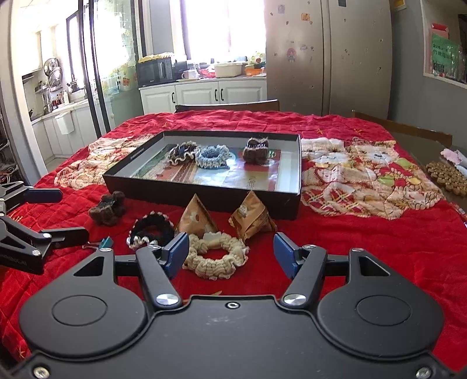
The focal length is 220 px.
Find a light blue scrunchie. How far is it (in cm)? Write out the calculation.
Pixel: (211, 157)
Edge pixels: (195, 156), (228, 156)
Size in pixels = 228 - 195 = 33 px
Physical size ≈ 6.1 cm
Depth = focal length · physical size / size in pixels = 220 · 6.1 / 33 = 40.7 cm
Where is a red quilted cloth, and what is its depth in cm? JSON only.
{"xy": [412, 252], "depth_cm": 19.1}
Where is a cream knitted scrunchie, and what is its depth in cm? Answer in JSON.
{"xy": [205, 267], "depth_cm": 20.1}
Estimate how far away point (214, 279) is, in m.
0.200
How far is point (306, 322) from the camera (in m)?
0.046
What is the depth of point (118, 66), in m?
1.832
